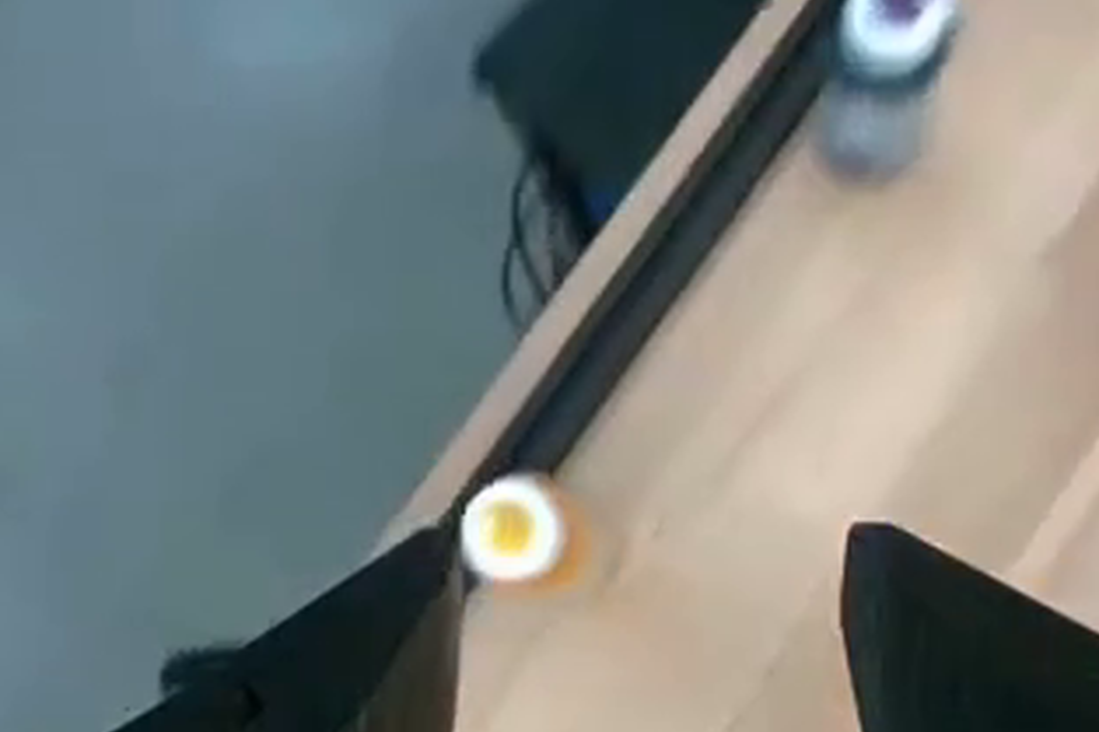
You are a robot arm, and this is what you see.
the white cap at (x=516, y=523) measured width	2.9 cm
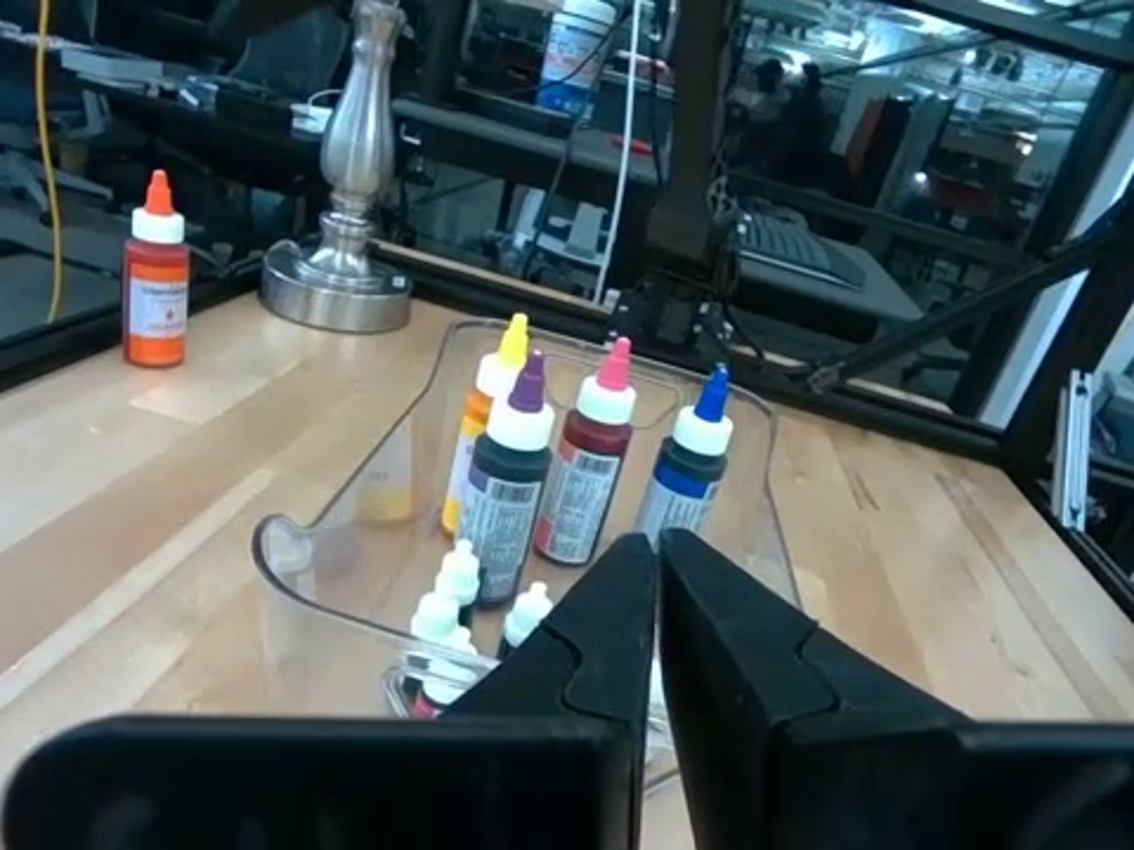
the red bottle at (x=598, y=433) measured width	3.3 cm
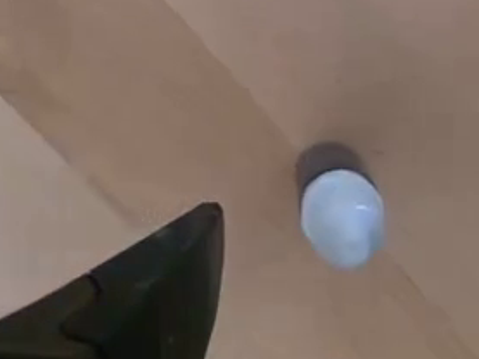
the small bottle at (x=339, y=195) measured width	1.8 cm
